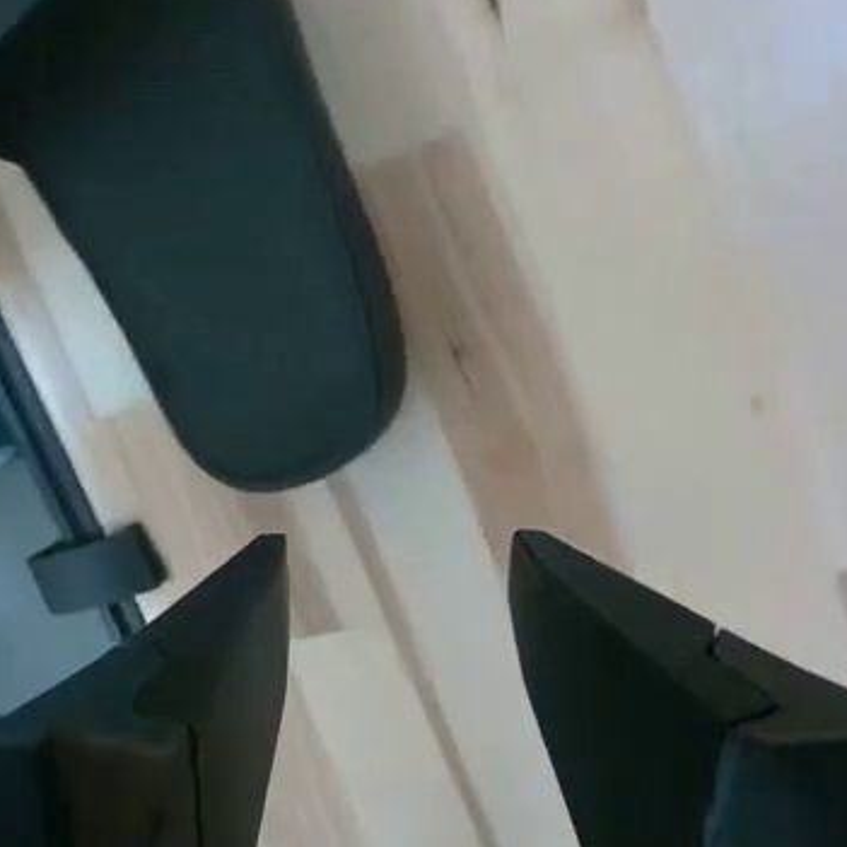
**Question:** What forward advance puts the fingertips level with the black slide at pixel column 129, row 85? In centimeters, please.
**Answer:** approximately 12.8 cm

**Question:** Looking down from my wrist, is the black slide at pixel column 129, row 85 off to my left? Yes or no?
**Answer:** yes

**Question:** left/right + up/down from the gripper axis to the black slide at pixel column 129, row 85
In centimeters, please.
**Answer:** left 6.4 cm and up 6.7 cm

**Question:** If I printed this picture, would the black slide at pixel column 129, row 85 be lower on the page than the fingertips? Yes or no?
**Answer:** no

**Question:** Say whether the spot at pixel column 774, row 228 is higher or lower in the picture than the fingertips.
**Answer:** higher

